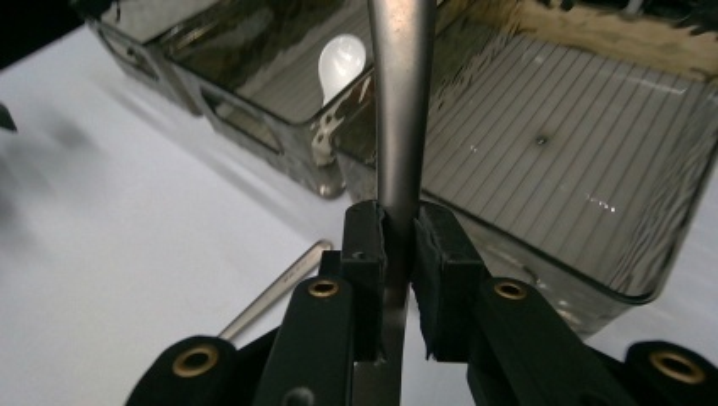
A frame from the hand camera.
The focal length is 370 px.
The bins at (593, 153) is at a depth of 25.4 cm.
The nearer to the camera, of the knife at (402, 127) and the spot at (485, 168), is the knife at (402, 127).
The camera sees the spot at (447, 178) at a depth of 26.1 cm.
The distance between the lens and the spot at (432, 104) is 28.1 cm.
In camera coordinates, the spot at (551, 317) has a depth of 6.1 cm.
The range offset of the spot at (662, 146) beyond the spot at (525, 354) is 19.6 cm.
